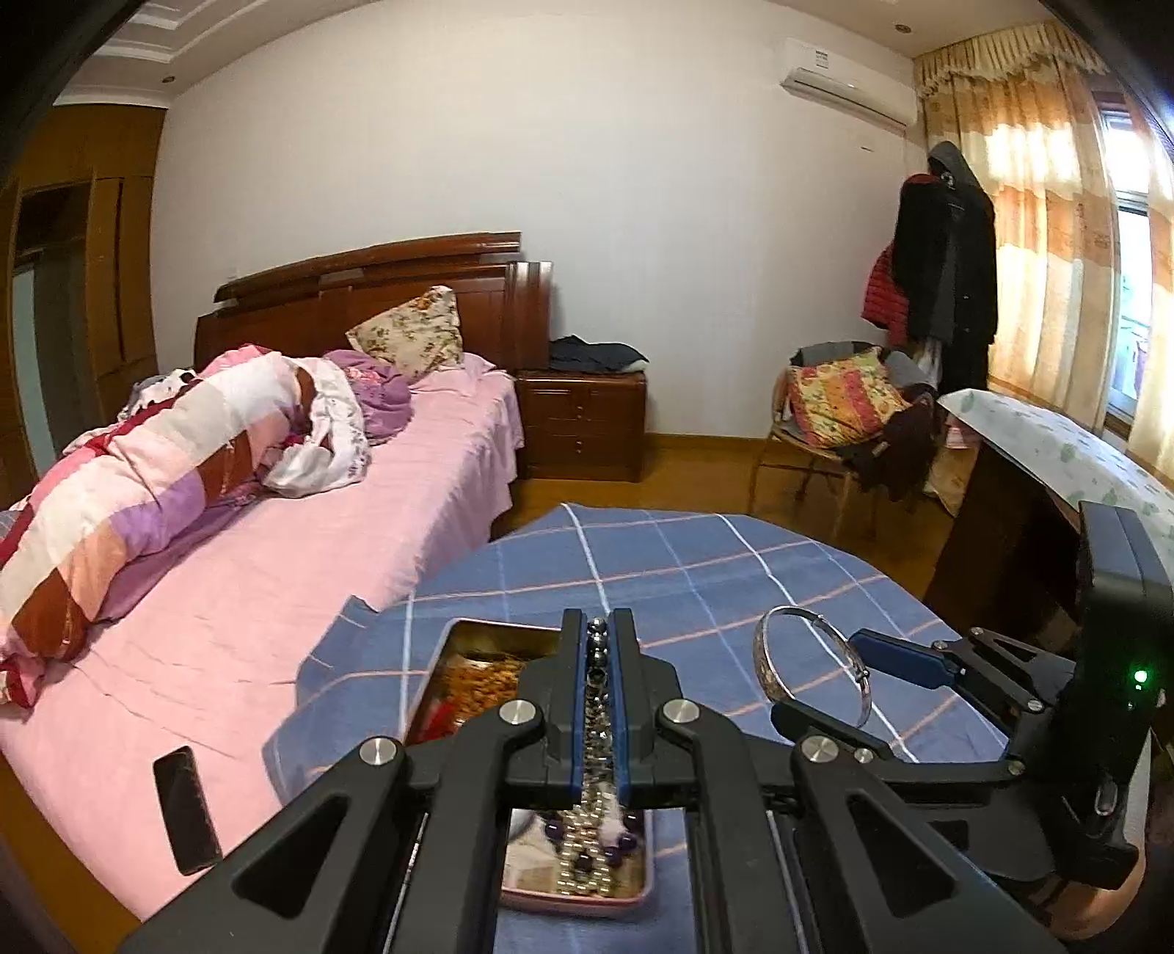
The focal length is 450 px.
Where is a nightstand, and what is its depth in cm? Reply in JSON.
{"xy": [585, 422], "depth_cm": 183.8}
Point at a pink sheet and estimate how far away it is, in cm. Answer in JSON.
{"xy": [434, 498], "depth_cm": 91.6}
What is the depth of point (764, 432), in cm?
233.3
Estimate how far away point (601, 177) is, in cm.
167.9
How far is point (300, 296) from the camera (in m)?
1.691
